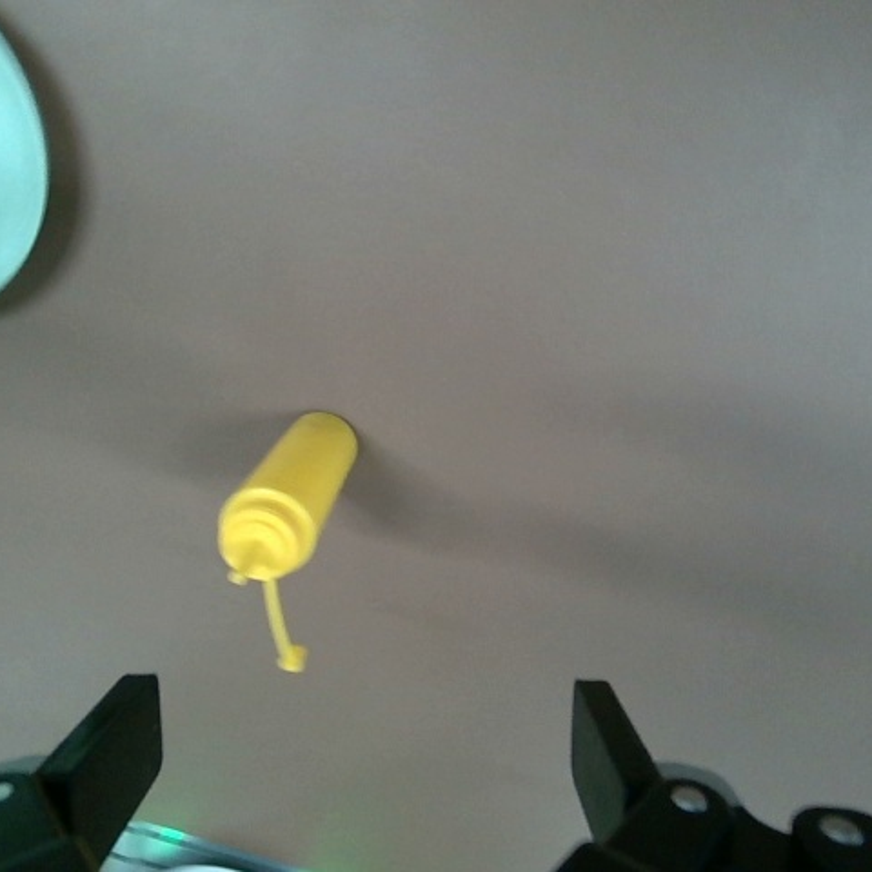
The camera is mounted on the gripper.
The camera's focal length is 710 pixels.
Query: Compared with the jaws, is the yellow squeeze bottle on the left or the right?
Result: Left
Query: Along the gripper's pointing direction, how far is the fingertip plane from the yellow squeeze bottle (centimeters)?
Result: 18.7 cm
